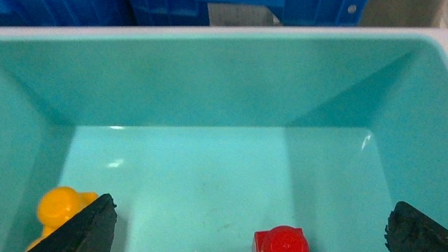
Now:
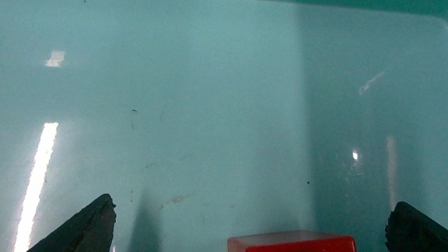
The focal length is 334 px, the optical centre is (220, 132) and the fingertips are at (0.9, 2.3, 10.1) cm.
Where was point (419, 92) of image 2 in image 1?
[355, 167]
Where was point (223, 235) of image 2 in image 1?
[249, 243]
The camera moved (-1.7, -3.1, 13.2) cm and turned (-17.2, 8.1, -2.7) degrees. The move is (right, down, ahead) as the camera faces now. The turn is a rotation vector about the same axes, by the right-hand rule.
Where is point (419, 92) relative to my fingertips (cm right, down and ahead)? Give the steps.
Same point in image 1: (355, 167)
Lens distortion: small
Corrected for the turn = (355, 167) rotated by (17.2, -8.1, 2.7) degrees = (304, 71)
Disparity in x = 304 − 419 = -115 px
Pixels from centre = 304 − 220 = 84 px
Depth = (focal length × move right − pixels from centre × move ahead) ÷ disparity = (334 × (-1.7) − 84 × 13.2) ÷ (-115) = (-567.8 − 1108.8) ÷ (-115) = -1676.6 ÷ (-115) = 14.6 cm
Right of the camera = (x − centre x) × depth ÷ focal length = (419 − 220) × 14.6 ÷ 334 = 8.7 cm
Down from the camera = (y − centre y) × depth ÷ focal length = (92 − 132) × 14.6 ÷ 334 = -1.7 cm
Offset = (right, down, depth) − fingertips = (8.7, -1.7, 14.6) − (0.9, 2.3, 10.1) = (7.8, -4.0, 4.5) cm
Would closing now pinch that exact spot? no
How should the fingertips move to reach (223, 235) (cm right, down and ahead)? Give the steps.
Same point in image 1: (249, 243)
Lens distortion: small
Corrected for the turn = (249, 243) rotated by (17.2, -8.1, 2.7) degrees = (198, 139)
Disparity in y = 139 − 235 = -96 px
Pixels from centre = 139 − 132 = 7 px
Depth = (focal length × move down − pixels from centre × move ahead) ÷ disparity = (334 × (-3.1) − 7 × 13.2) ÷ (-96) = (-1035.4 − 92.4) ÷ (-96) = -1127.8 ÷ (-96) = 11.7 cm
Right of the camera = (x − centre x) × depth ÷ focal length = (223 − 220) × 11.7 ÷ 334 = 0.1 cm
Down from the camera = (y − centre y) × depth ÷ focal length = (235 − 132) × 11.7 ÷ 334 = 3.6 cm
Offset = (right, down, depth) − fingertips = (0.1, 3.6, 11.7) − (0.9, 2.3, 10.1) = (-0.8, 1.3, 1.6) cm
Would closing now pinch that exact spot? no
